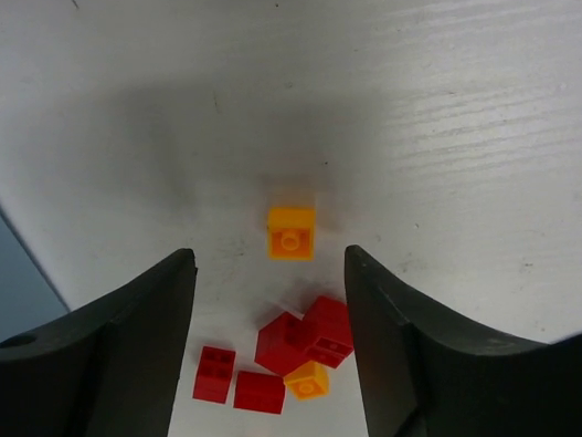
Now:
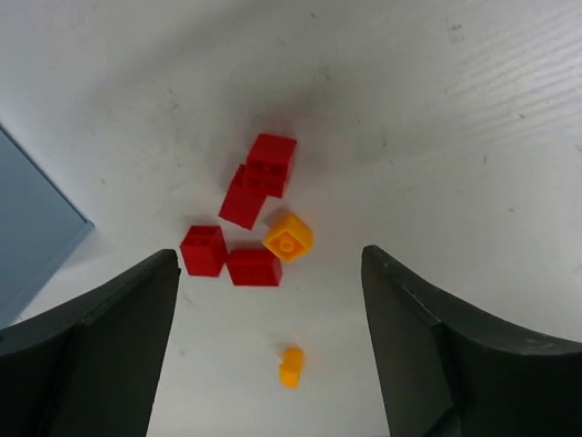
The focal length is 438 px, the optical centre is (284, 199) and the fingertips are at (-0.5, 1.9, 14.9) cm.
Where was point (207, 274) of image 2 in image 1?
[213, 400]
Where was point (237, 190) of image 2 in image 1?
[280, 343]
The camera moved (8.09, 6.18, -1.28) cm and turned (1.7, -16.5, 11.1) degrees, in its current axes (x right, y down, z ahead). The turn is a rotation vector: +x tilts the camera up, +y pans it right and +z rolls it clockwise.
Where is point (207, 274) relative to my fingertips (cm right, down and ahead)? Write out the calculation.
In image 1: (213, 400)
Lens distortion: small
With the camera's turn undone = (213, 400) rotated by (-1.7, 16.5, -11.1) degrees = (382, 415)
Parallax in x = 382 - 207 = 175 px
Pixels from centre = 382 - 284 = 98 px
Depth = (focal length · move right - pixels from centre · move ahead) / parallax = (438 · 8.09 - 98 · (-1.28)) / 175 = (3543.42 - (-125.44)) / 175 = 3668.86 / 175 = 21.0 cm
Right of the camera = (x - centre x) · depth / focal length = (207 - 284) · 21.0 / 438 = -3.7 cm
Down from the camera = (y - centre y) · depth / focal length = (274 - 199) · 21.0 / 438 = 3.6 cm
Offset = (right, down, depth) - fingertips = (-3.7, 3.6, 21.0) - (-0.5, 1.9, 14.9) = (-3.2, 1.7, 6.1) cm
If I closed now, would that point be between the fingertips? no
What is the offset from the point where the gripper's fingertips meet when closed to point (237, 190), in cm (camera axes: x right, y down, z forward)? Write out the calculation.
In image 1: (280, 343)
Lens distortion: small
With the camera's turn undone = (280, 343) rotated by (-1.7, 16.5, -11.1) degrees = (441, 350)
Parallax in x = 441 - 237 = 204 px
Pixels from centre = 441 - 284 = 157 px
Depth = (focal length · move right - pixels from centre · move ahead) / parallax = (438 · 8.09 - 157 · (-1.28)) / 204 = (3543.42 - (-200.96)) / 204 = 3744.38 / 204 = 18.4 cm
Right of the camera = (x - centre x) · depth / focal length = (237 - 284) · 18.4 / 438 = -2.0 cm
Down from the camera = (y - centre y) · depth / focal length = (190 - 199) · 18.4 / 438 = -0.4 cm
Offset = (right, down, depth) - fingertips = (-2.0, -0.4, 18.4) - (-0.5, 1.9, 14.9) = (-1.5, -2.3, 3.5) cm
If I closed now, would that point be between the fingertips? no
